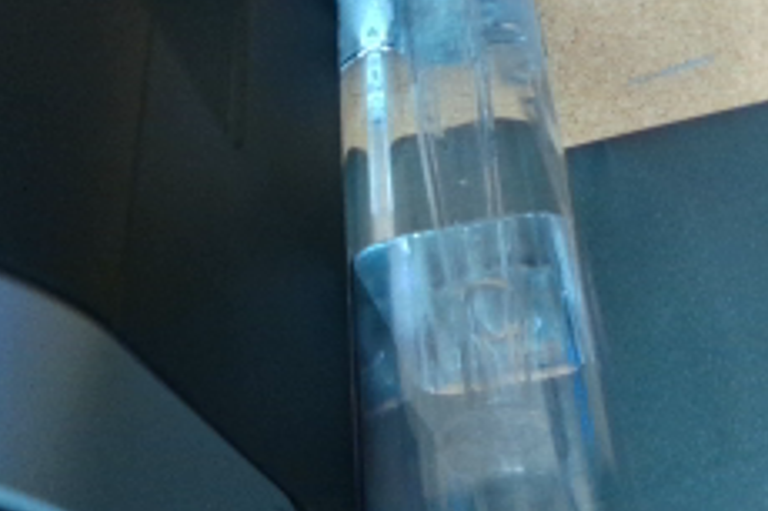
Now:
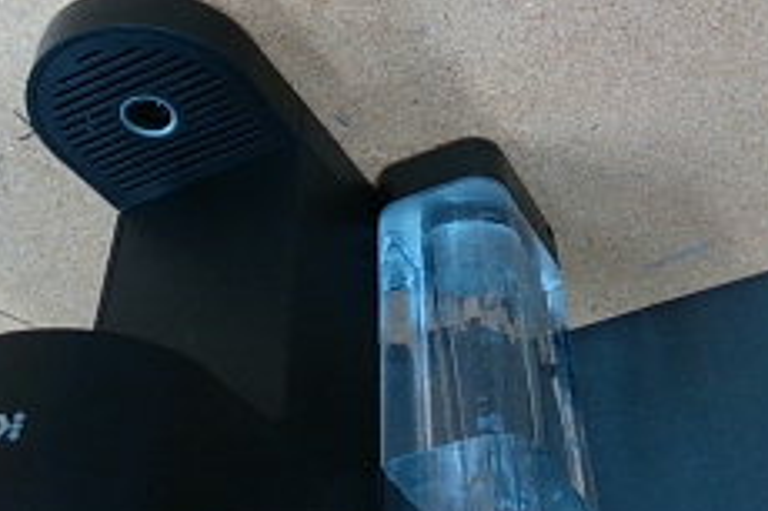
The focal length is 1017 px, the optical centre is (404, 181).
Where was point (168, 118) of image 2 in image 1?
out of view
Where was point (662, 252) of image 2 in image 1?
[655, 62]
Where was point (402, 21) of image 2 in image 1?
out of view
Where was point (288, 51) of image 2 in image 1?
out of view
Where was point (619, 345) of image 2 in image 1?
[579, 177]
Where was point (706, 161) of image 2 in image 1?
out of view
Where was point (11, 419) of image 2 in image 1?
out of view
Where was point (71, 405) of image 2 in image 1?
out of view
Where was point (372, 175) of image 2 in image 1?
out of view
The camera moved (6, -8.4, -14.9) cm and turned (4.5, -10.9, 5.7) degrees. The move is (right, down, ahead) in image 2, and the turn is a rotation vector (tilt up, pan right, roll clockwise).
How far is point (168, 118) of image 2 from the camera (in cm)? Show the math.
Match in image 1: out of view, so can't triangulate
Depth by eye: about 52.0 cm
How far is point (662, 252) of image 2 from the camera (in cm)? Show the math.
Match in image 1: (655, 62)
Lens distortion: small
Corrected for the turn = (655, 62) rotated by (-4.5, 10.9, -5.7) degrees = (860, 101)
Disparity in x = 860 - 662 = 198 px
Pixels from centre = 860 - 404 = 456 px
Depth = (focal length * move right - pixels from centre * move ahead) / disparity = (1017 * 6 - 456 * (-14.9)) / 198 = (6102 - (-6794.4)) / 198 = 12896.4 / 198 = 65.1 cm
